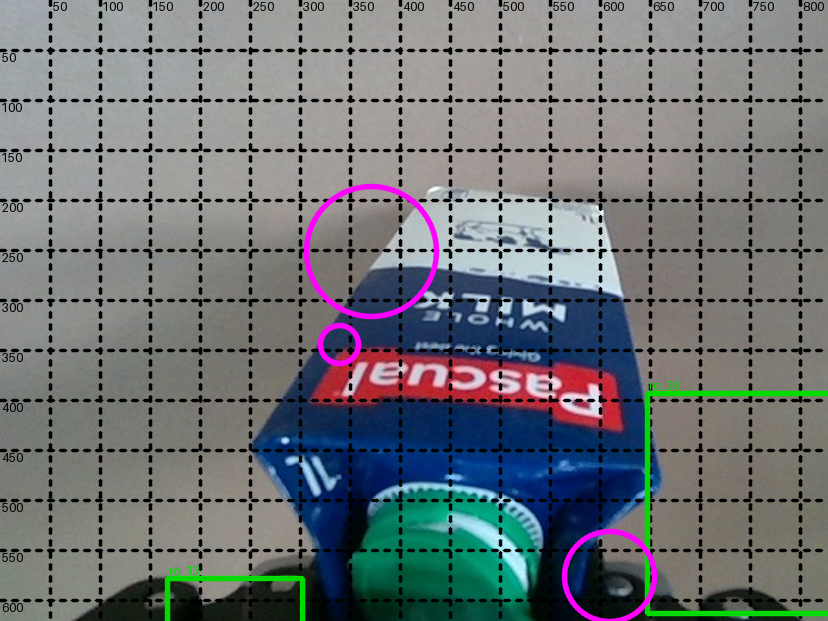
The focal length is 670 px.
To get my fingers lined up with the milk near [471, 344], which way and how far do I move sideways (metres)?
0.002 m right.
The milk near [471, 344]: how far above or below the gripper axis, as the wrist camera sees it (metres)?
I'd say 0.055 m up.
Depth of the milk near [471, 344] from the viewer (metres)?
Estimated at 0.138 m.
